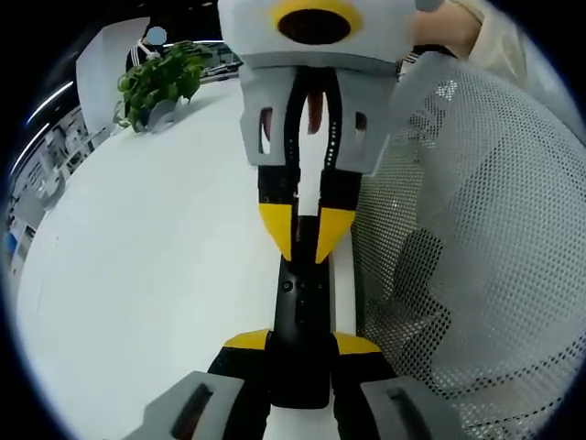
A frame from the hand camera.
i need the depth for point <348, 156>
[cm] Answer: I'd estimate 10.1 cm.
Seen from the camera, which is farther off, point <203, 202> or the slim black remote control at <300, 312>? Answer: It's point <203, 202>.
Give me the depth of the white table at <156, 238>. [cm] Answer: Roughly 16.7 cm.
